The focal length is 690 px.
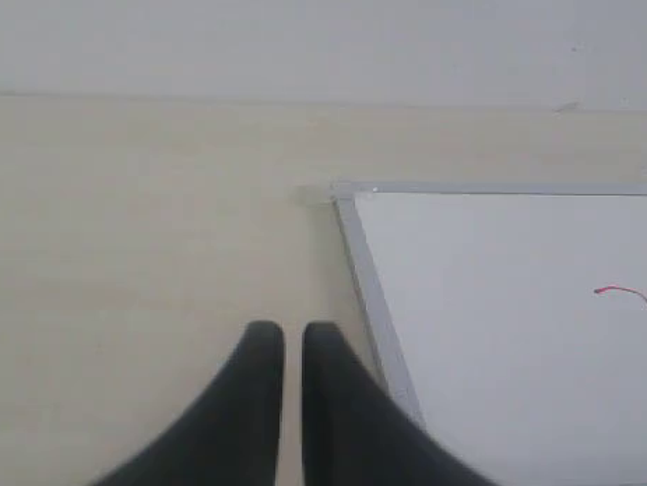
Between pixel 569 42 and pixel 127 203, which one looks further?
pixel 569 42

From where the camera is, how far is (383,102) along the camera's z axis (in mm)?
683

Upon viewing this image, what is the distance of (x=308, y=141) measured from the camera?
0.60m

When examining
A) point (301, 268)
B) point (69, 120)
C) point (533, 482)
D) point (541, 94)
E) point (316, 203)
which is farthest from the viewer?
point (541, 94)

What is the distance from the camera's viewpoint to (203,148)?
576 millimetres

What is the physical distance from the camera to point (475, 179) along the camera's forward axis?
1.869ft

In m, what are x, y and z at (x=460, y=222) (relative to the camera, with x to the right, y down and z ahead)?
(0.100, -0.015, 0.504)

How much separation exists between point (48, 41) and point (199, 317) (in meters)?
0.35

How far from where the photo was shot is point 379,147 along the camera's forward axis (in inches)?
23.86

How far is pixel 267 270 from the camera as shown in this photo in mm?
448

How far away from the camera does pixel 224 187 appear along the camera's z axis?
1.731 feet

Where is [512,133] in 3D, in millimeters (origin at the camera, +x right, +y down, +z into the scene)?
(179, -104, 656)

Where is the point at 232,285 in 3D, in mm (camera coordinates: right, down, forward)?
(-57, 27, 433)

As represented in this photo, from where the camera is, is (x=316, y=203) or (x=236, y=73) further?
(x=236, y=73)

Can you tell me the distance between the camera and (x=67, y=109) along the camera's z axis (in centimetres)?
61.7

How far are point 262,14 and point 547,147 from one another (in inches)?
11.31

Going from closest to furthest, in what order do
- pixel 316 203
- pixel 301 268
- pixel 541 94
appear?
1. pixel 301 268
2. pixel 316 203
3. pixel 541 94

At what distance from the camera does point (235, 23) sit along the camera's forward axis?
62.0cm

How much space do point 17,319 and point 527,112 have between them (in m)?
0.52

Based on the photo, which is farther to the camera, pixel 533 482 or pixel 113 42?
pixel 113 42

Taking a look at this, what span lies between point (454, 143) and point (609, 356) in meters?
0.28

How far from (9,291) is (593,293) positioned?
36.3cm

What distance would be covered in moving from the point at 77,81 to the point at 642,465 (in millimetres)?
547
